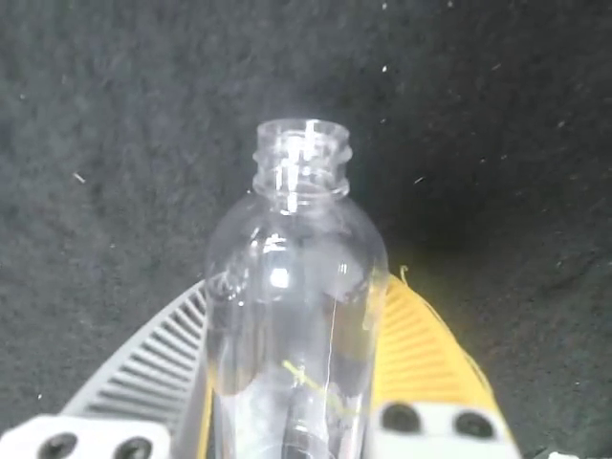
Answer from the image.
How far from the camera would you say the spot at (541, 416) is? [cm]
Answer: 15.3 centimeters
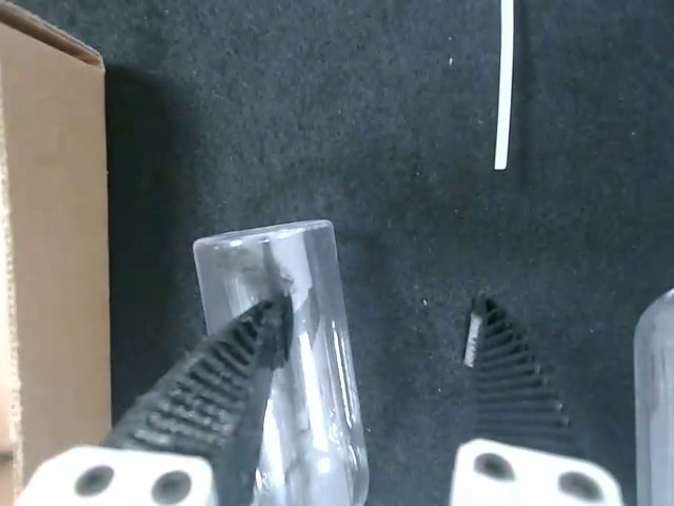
How far from the camera would you say the white dip tube @ (504, 85) is? [cm]
Answer: 15.1 centimeters
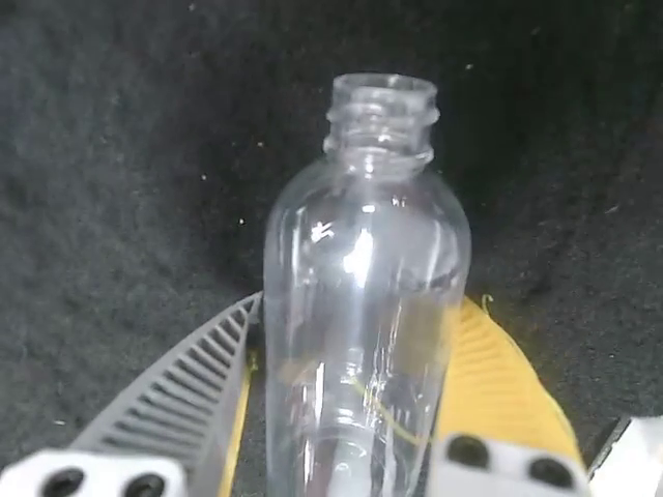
How far from the camera would you say the spot at (144, 92) is? [cm]
Answer: 9.9 centimeters
